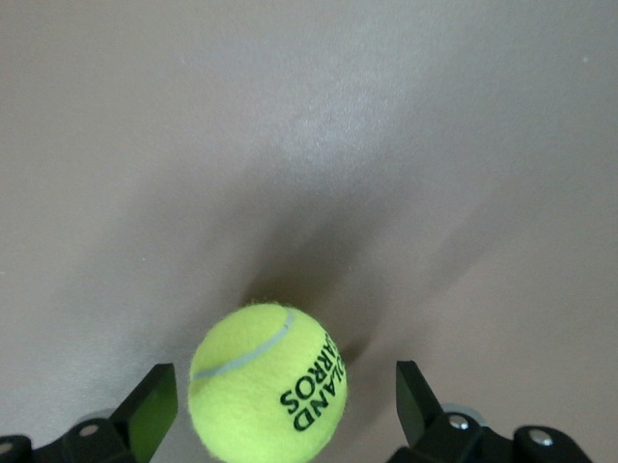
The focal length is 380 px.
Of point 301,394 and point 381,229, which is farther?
point 381,229

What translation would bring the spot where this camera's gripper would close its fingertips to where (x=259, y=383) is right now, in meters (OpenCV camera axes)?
(-0.009, -0.001, -0.019)

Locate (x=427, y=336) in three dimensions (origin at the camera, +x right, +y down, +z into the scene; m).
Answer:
(0.062, 0.055, 0.199)

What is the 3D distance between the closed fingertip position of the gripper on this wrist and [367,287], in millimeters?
59

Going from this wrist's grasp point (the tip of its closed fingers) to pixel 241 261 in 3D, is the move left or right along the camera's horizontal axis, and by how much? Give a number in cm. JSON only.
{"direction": "left", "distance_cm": 2.5}

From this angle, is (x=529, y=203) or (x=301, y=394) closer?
(x=301, y=394)

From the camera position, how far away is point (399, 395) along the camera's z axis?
14.6cm

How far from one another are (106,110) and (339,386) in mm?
168

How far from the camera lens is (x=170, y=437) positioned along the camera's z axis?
202 millimetres

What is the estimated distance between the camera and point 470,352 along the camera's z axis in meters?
0.201

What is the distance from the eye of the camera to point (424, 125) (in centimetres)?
18.4

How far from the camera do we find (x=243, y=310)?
0.578ft

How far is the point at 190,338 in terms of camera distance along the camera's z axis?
195 millimetres

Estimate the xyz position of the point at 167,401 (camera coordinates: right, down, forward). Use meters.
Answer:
(-0.055, 0.064, 0.141)

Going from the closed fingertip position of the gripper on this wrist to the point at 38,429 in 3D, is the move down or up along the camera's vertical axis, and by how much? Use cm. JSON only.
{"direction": "down", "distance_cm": 4.6}

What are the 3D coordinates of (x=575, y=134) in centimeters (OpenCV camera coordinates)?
(13.4, -5.0, 18.7)

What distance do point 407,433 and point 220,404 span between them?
71mm

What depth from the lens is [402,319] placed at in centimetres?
19.7

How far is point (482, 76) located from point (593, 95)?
5.8cm

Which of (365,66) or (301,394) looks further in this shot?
(365,66)

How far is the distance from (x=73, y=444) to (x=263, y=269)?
108 millimetres

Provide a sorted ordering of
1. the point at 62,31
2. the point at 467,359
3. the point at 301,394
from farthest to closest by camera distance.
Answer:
the point at 467,359 → the point at 62,31 → the point at 301,394

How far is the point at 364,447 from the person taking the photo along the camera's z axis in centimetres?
20.7

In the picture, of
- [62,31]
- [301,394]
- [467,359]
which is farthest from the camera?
[467,359]

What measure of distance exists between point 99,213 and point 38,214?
3.0 cm

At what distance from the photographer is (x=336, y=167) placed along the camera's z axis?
0.608 feet

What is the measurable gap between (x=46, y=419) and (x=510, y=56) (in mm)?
303
